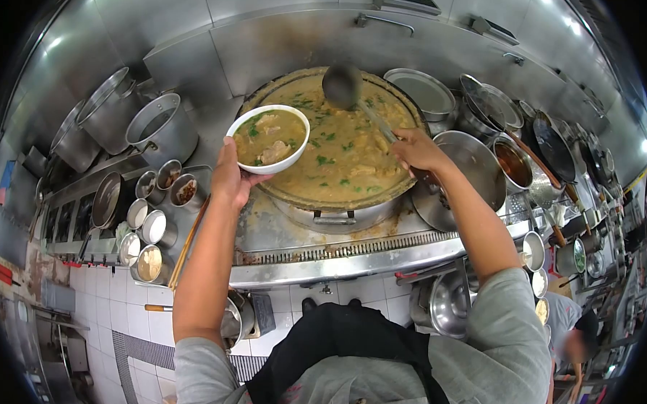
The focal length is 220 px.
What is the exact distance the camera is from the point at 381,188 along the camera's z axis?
0.51m

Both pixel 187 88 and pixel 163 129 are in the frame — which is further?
pixel 187 88

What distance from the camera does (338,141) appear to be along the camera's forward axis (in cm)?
57.3

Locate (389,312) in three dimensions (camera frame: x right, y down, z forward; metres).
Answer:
(0.402, 0.670, 1.193)

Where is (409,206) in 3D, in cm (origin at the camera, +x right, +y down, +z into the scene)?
(30.2, 1.5, 74.6)

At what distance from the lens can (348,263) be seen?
2.006ft

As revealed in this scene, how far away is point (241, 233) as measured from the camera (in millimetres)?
711

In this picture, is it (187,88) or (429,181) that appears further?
(187,88)

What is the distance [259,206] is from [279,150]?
1.293 feet

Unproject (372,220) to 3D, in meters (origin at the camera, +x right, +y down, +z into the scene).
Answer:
(0.157, 0.059, 0.708)

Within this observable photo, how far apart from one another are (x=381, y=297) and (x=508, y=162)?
102.7 centimetres

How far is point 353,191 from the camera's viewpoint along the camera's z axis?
1.662 ft

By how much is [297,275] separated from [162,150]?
0.66m

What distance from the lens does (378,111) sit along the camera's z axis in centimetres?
61.8

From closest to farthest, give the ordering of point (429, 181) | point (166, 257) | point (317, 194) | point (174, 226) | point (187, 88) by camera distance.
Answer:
point (429, 181) < point (317, 194) < point (166, 257) < point (174, 226) < point (187, 88)

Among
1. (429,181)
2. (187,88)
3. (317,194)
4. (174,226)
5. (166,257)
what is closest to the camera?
(429,181)

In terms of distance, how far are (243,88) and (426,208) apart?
0.95 m

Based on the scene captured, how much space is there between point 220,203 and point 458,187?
403 mm

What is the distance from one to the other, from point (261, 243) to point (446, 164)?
0.58m

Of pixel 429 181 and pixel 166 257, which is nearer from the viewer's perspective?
pixel 429 181

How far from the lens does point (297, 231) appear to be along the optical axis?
2.367 feet

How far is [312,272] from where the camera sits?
60.0 centimetres

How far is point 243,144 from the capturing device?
414 mm
